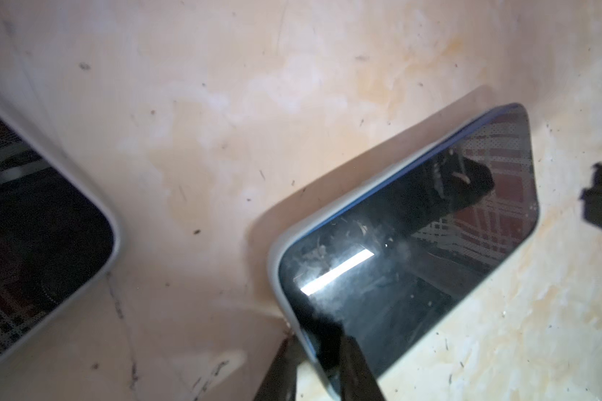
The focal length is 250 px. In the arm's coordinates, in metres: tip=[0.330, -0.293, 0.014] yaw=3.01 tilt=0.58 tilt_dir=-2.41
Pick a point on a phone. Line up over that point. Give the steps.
Phone: at (374, 267)
Spot straight below the gripper: (315, 354)
Offset right in the picture ≈ 0.024 m
Offset up in the picture ≈ 0.029 m
Picture right, in the arm's axes = (cos(yaw), sin(yaw)) = (cos(3.01), sin(3.01)) = (-0.991, 0.131)
Picture up, in the arm's axes = (-sin(yaw), cos(yaw)) = (-0.131, -0.991)
Move = offset right × picture right + offset up × picture up = 0.024 × (-0.991, 0.131) + 0.029 × (-0.131, -0.991) = (-0.028, -0.026) m
New position = tip + move = (0.330, -0.293) + (-0.028, -0.026) = (0.302, -0.319) m
Distance to move = √((-0.028)² + (-0.026)²) = 0.038 m
Already lined up (within 0.02 m)? 0.038 ≥ 0.02, so no
